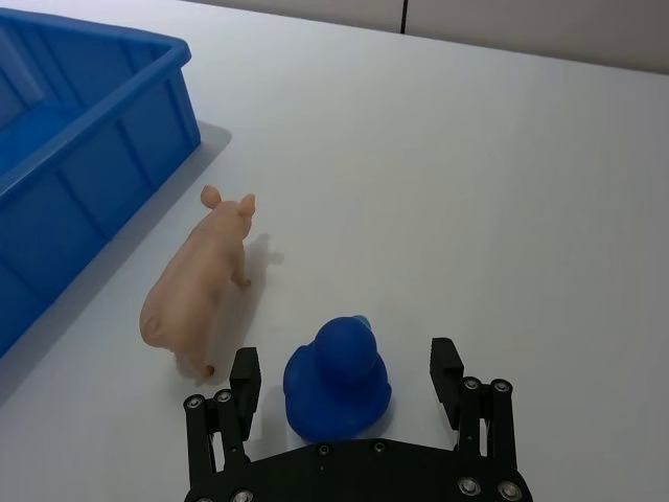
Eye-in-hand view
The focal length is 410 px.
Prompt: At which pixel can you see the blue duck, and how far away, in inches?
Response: (337,386), 6.2 inches

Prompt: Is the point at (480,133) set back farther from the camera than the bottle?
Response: This photo doesn't show any bottle.

